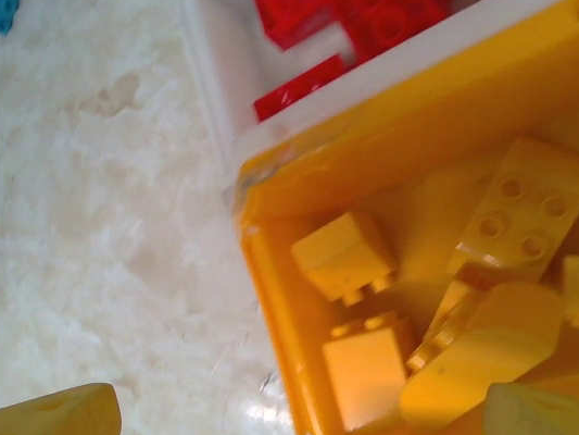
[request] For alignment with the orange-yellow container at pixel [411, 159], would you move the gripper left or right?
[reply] right
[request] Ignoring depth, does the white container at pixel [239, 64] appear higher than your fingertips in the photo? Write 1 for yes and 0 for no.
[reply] 1
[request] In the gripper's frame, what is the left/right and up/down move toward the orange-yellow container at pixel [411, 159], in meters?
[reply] right 0.043 meters, up 0.030 meters
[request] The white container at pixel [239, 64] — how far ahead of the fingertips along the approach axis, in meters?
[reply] 0.163 meters
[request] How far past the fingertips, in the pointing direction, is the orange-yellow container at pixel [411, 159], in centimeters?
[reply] 9.1 centimeters
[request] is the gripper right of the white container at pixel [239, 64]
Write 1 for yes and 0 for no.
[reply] 1
